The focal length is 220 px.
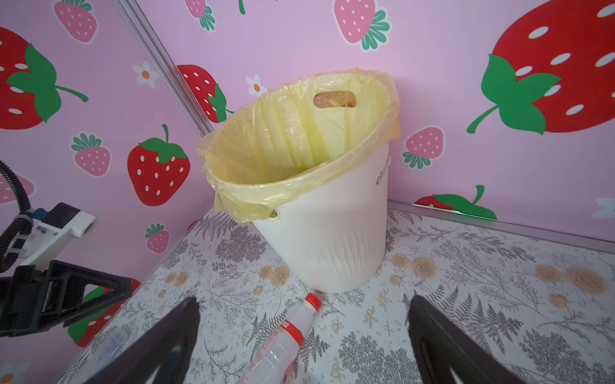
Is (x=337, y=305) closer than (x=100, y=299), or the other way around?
(x=100, y=299)

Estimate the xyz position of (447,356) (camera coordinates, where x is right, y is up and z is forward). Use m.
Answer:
(0.047, -0.052, 0.070)

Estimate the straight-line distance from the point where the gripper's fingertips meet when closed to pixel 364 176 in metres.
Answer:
0.174

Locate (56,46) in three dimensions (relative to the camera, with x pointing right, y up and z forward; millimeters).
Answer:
(-516, 274, 450)

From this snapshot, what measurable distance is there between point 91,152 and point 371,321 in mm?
706

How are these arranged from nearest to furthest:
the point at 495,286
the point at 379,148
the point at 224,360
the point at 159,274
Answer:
the point at 379,148
the point at 495,286
the point at 224,360
the point at 159,274

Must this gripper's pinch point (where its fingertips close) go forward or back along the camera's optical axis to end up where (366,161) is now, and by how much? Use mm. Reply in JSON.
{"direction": "forward", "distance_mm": 135}

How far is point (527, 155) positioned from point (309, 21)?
16.11 inches

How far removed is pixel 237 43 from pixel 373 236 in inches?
18.35

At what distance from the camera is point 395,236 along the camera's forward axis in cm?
46.1

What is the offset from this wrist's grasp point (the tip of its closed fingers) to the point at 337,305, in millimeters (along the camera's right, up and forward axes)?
(64, -158, 309)

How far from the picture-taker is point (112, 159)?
55.0 cm

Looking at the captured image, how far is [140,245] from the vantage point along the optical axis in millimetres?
630

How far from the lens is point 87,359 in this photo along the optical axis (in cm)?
47.8

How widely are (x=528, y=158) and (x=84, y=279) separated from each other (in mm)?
641

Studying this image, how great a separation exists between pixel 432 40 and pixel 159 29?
2.084 ft

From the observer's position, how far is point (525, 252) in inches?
14.58

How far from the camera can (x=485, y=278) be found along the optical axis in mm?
362

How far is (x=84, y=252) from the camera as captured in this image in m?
0.530

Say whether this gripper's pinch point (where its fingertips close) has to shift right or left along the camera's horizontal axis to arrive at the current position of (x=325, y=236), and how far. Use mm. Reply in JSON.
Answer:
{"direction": "right", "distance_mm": 30}

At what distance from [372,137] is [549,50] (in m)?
0.254

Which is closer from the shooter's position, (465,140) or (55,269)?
(55,269)

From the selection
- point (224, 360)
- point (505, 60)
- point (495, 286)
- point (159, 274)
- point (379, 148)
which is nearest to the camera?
point (379, 148)

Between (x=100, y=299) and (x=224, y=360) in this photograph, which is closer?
(x=100, y=299)

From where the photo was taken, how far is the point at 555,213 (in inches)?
14.76

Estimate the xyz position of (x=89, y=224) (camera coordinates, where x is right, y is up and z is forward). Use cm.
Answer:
(-30.6, -5.1, 30.8)

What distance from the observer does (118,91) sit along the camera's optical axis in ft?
1.777
